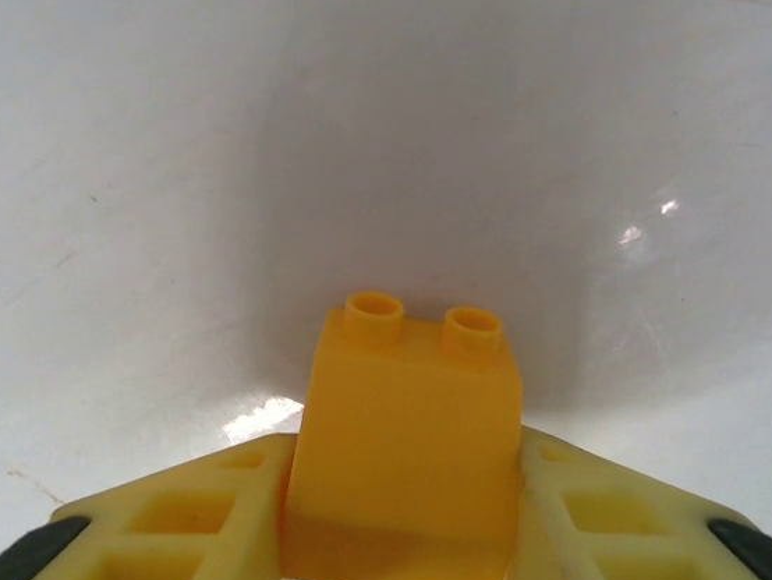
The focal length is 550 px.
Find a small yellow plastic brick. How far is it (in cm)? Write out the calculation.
Position in the image: (406, 484)
Edge pixels: (301, 430), (517, 462)
Apparent size = √((517 − 301)² + (462 − 430)²) = 218 px
Actual size ≈ 3.2 cm
Distance from the camera = focal length × actual size / apparent size = 550 × 3.2 / 218 = 8.1 cm
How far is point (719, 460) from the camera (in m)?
0.103
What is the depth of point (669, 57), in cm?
7.8
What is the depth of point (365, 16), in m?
0.078
